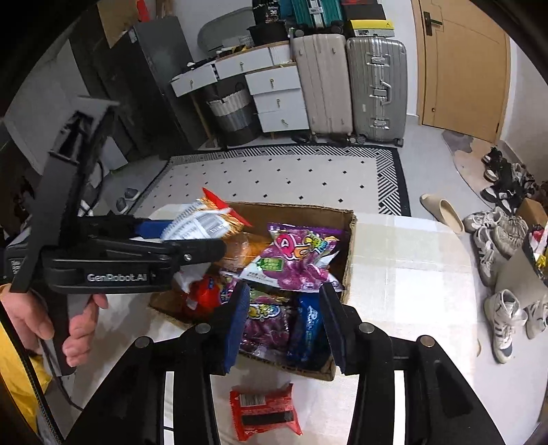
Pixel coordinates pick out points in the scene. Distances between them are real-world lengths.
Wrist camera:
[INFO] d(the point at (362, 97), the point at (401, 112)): 284 mm.
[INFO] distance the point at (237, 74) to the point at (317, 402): 1702 mm.
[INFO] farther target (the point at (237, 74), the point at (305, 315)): The point at (237, 74).
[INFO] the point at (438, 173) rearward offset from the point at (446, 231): 810 mm.
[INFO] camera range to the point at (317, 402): 191 mm.
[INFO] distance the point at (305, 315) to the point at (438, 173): 1459 mm.
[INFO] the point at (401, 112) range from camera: 1048 mm.
